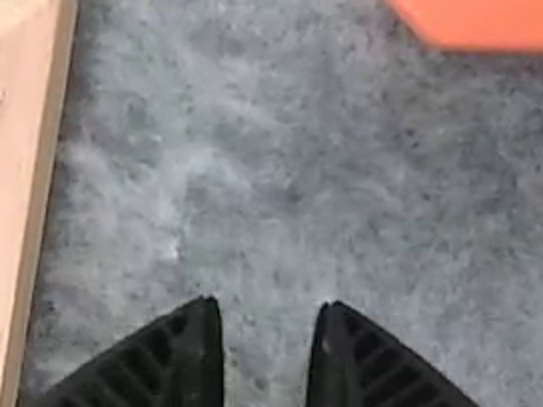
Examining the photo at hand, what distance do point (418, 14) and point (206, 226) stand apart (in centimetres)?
5.0

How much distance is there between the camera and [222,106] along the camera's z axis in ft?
0.507

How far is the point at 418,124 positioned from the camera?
0.503ft

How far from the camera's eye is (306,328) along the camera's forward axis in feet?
0.519

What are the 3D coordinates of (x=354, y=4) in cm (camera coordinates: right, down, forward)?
(1.4, -3.3, 15.2)

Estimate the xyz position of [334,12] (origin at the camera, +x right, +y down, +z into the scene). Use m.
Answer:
(0.011, -0.032, 0.152)

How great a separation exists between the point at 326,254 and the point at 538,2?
54 mm

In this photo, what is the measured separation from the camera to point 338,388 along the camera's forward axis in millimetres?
112

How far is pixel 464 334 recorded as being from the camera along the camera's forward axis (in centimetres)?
15.8

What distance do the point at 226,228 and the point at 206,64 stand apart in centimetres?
2.8

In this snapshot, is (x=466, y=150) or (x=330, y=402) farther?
(x=466, y=150)

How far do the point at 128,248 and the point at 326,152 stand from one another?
38 millimetres

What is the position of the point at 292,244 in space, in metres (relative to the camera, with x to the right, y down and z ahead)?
(0.004, 0.007, 0.157)

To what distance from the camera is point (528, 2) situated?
143 millimetres

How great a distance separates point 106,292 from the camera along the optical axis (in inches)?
6.26

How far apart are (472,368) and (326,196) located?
0.039 meters

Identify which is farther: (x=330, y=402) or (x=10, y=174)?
(x=10, y=174)

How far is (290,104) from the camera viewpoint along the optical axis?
0.505 feet

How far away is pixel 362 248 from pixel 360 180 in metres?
0.012

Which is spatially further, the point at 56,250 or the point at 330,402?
the point at 56,250

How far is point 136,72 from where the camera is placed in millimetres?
155
